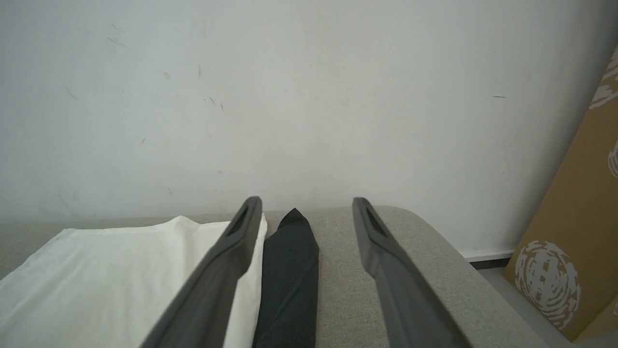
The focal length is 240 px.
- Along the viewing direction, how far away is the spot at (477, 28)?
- That's 49.6 centimeters.
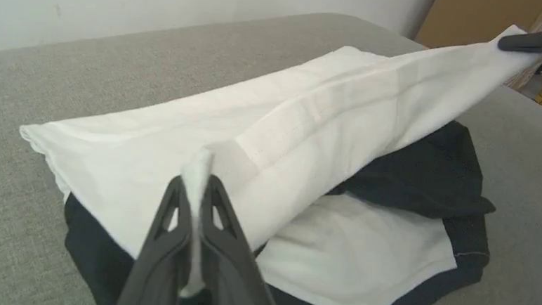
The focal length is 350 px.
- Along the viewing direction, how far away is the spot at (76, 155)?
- That's 21.5 centimeters.
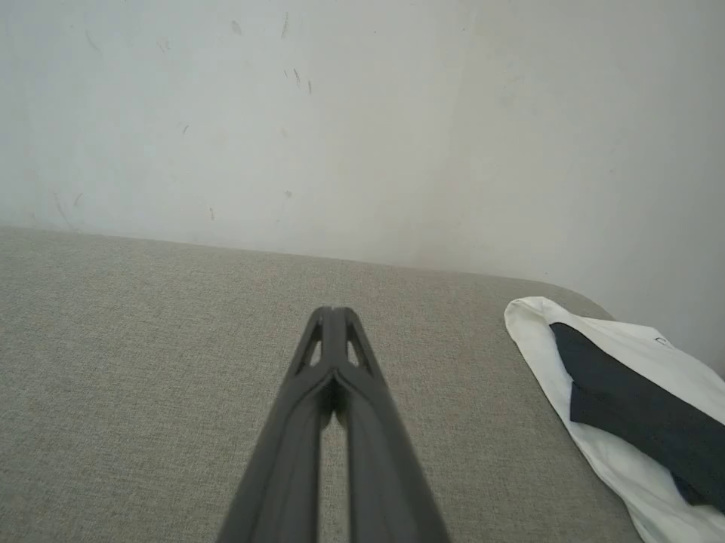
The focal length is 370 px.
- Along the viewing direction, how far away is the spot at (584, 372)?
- That's 30.0 centimeters.
